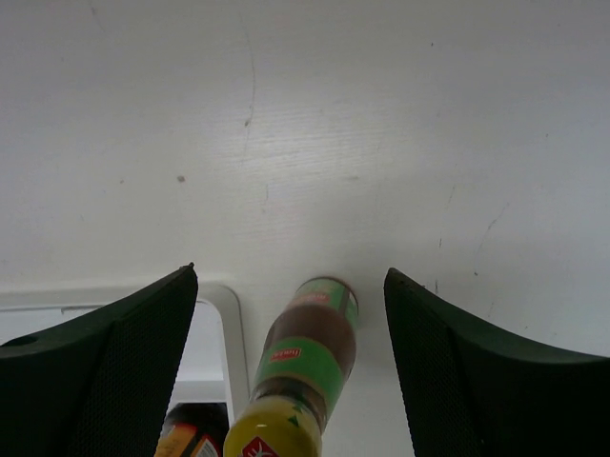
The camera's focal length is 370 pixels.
Prompt: What is the forward (approach-axis) distance from the jaw tips to the white tray @ (230, 307) in inches? Tell me briefly.
Response: Roughly 2.4 in.

Prompt: right shift needed to reach the white tray @ (230, 307)?
Response: no

